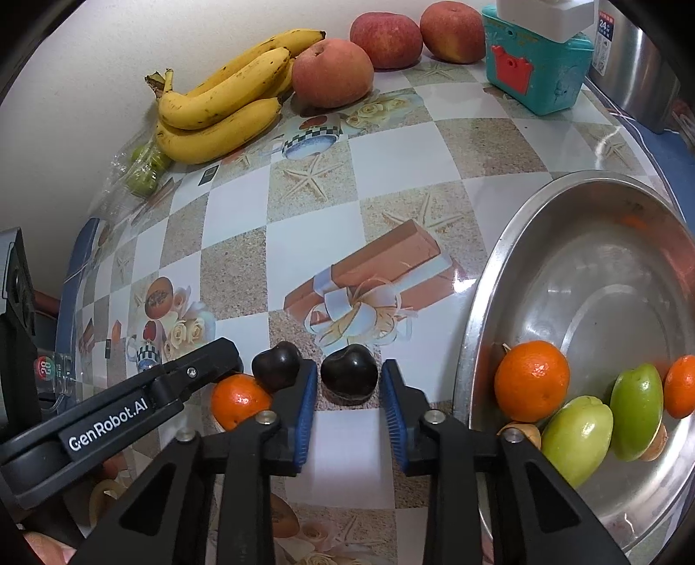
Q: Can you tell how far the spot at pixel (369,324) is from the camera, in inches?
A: 5.4 in
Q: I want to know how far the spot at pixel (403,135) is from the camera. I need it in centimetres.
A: 16.0 cm
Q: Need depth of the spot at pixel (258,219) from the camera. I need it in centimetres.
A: 17.7 cm
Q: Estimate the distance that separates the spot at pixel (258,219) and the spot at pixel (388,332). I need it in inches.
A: 4.7 in
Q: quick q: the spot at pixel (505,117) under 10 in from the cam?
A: Yes
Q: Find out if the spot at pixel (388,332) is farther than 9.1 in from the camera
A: No
